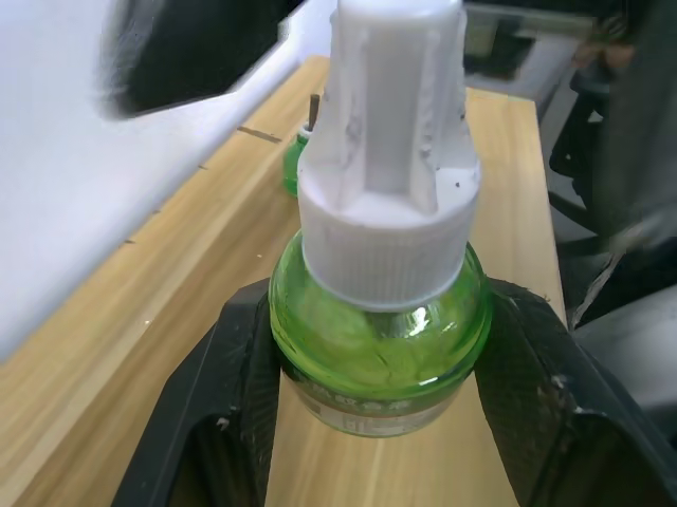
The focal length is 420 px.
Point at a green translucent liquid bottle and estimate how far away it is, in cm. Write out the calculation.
Location: (374, 374)
Edge pixels: (272, 329), (482, 346)
Apparent size = √((482 - 272)² + (346 - 329)²) = 211 px
Physical size ≈ 3.6 cm
Depth = focal length · physical size / apparent size = 420 · 3.6 / 211 = 7.2 cm
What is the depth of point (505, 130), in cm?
41.7
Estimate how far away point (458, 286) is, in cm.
7.0
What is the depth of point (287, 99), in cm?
42.5
